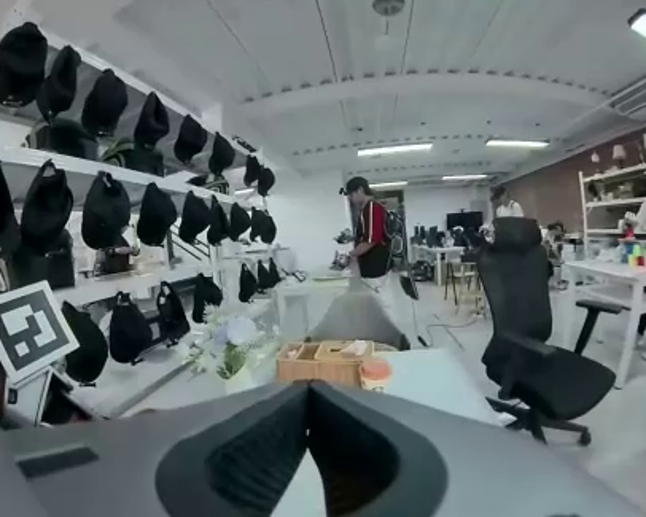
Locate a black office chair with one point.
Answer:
[530, 333]

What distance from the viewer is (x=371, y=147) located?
12.354ft

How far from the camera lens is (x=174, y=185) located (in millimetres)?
1011

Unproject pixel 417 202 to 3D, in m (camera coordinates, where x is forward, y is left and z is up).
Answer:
(5.601, -2.303, 1.355)

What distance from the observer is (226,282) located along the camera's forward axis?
2.230m

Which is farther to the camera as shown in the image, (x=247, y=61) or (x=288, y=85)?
(x=288, y=85)

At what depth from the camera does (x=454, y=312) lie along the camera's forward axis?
306.3 cm

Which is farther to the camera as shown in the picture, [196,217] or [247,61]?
[247,61]

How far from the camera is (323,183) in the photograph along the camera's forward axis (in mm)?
5432

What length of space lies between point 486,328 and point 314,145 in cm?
406.6

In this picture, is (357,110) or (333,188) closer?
(357,110)

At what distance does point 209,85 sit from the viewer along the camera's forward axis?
2.078m

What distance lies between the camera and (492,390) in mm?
1426

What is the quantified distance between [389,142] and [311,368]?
4748 mm

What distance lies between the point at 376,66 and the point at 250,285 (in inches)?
102.54

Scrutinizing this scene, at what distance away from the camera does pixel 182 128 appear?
3.364 ft

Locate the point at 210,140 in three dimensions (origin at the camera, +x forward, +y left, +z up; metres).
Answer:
(1.455, 0.758, 0.811)

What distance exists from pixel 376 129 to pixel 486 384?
374.3cm
